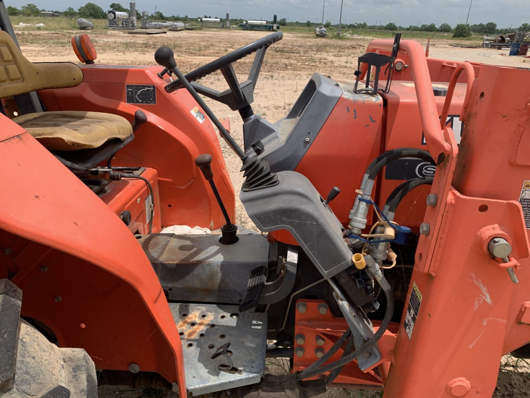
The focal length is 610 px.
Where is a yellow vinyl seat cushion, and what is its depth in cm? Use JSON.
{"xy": [74, 129], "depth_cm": 192.6}
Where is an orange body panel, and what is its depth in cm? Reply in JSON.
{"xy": [158, 140], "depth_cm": 232.8}
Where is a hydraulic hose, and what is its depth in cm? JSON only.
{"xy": [368, 343], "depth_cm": 157.2}
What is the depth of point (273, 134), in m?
1.766
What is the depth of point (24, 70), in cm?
203.9
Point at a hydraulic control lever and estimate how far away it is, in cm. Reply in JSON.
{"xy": [171, 65], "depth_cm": 161.2}
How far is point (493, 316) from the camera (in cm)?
144.8
